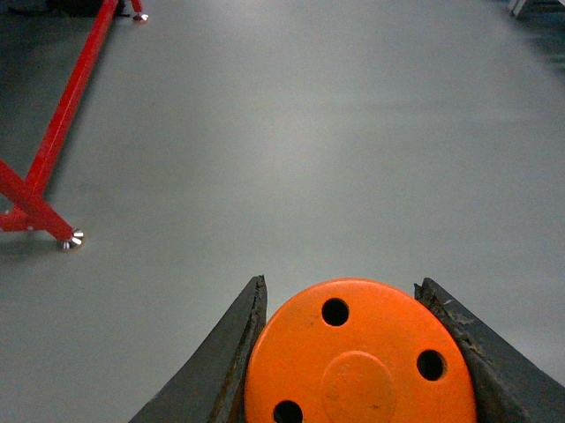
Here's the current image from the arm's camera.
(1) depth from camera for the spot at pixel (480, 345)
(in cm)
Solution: 6.8
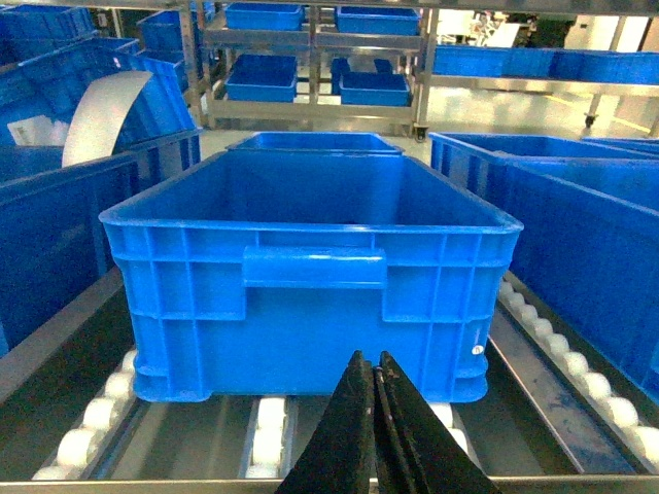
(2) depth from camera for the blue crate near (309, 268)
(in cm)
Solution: 29.5
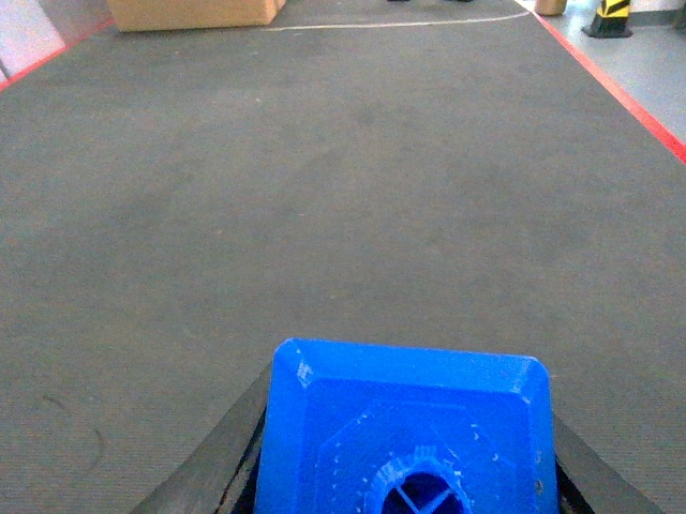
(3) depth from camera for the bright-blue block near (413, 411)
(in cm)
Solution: 6.6
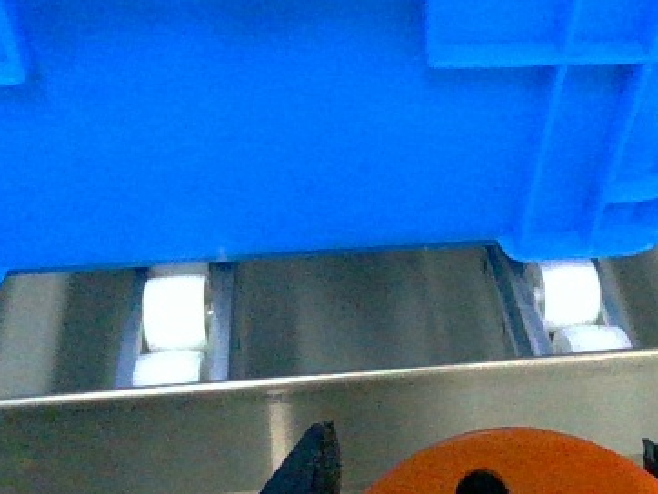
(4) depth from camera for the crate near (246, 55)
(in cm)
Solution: 20.3
